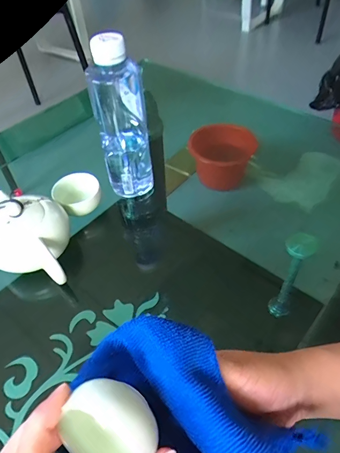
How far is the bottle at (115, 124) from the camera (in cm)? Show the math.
Endpoints: (106, 32), (132, 198)
Actual span ≈ 19.1 cm
Apparent span = √((132 - 106)² + (198 - 32)²) = 168 px
Focal length ≈ 340 px
Distance from the camera = focal length · actual span / apparent span = 340 · 19.1 / 168 = 38.7 cm
